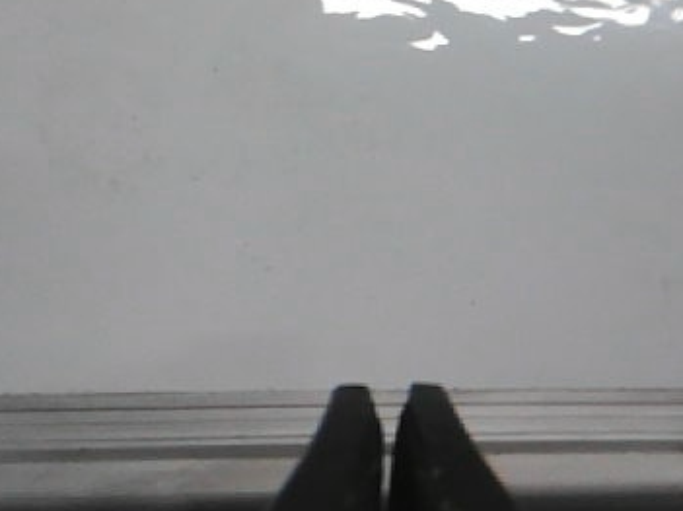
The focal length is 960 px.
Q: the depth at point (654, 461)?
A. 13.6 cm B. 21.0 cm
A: B
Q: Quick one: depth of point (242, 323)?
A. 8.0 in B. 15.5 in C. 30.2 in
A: A
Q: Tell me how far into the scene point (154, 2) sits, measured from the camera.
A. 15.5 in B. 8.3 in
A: B
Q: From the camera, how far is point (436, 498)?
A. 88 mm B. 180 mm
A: A
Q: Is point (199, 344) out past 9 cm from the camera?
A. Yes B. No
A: A
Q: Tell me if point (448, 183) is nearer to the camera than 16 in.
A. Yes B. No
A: A
